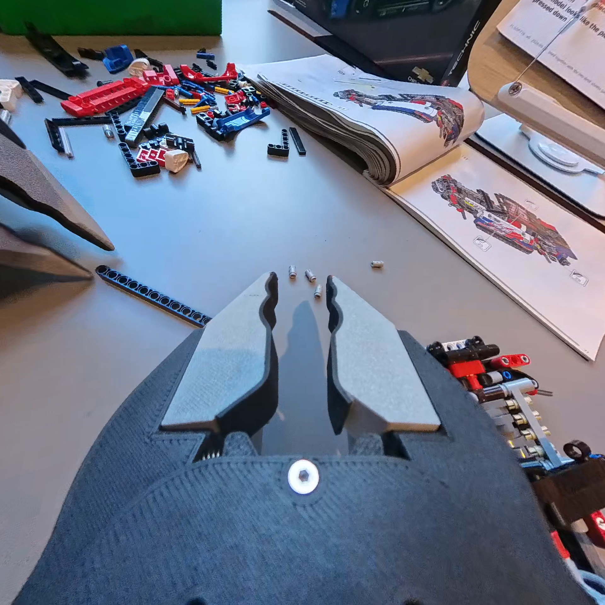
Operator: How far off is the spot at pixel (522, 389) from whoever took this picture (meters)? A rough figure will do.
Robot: ~0.15 meters
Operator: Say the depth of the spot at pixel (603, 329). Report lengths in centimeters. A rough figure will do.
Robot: ~23 centimeters
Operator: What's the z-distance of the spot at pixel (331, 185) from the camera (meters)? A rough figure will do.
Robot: ~0.27 meters
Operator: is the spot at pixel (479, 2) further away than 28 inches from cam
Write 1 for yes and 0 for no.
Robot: 0
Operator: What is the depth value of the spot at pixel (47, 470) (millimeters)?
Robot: ~123 millimeters
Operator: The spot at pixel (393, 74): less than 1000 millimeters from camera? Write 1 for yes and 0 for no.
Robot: 1
